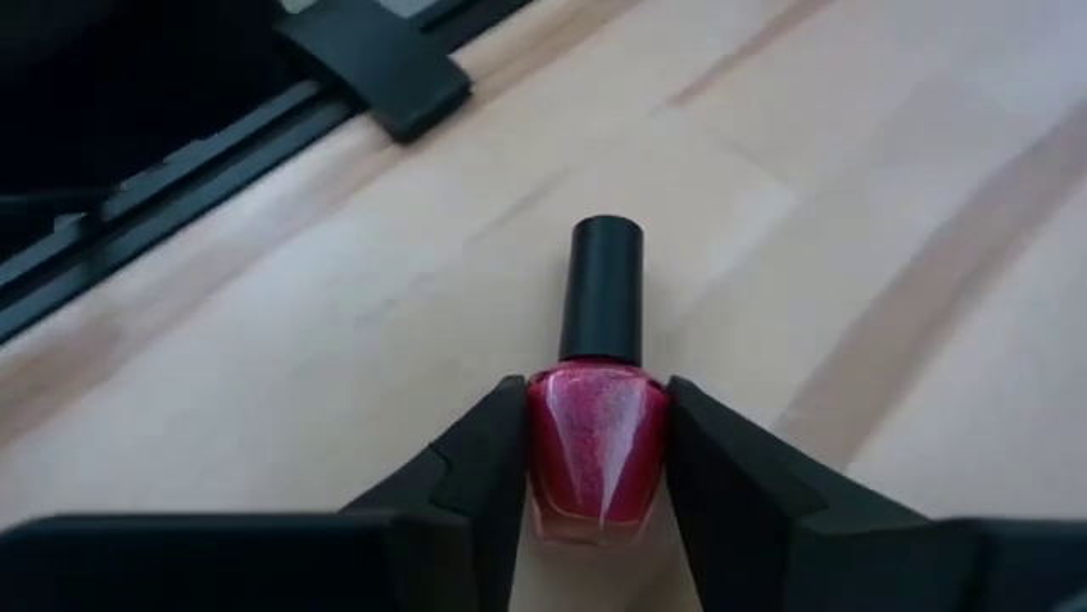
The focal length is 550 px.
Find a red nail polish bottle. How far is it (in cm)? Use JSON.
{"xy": [598, 402], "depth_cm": 9.1}
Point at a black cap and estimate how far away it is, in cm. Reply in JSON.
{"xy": [602, 315], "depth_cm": 10.0}
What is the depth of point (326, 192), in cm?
12.4
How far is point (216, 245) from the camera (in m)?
0.119
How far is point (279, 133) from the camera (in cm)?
13.3
